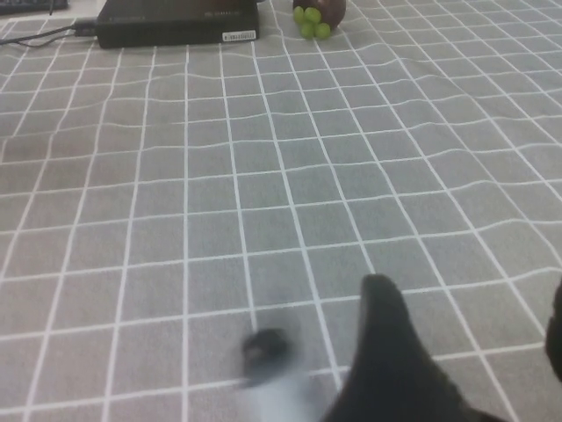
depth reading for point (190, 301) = 0.308 meters
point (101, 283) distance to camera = 0.321 meters
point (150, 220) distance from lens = 0.367 meters
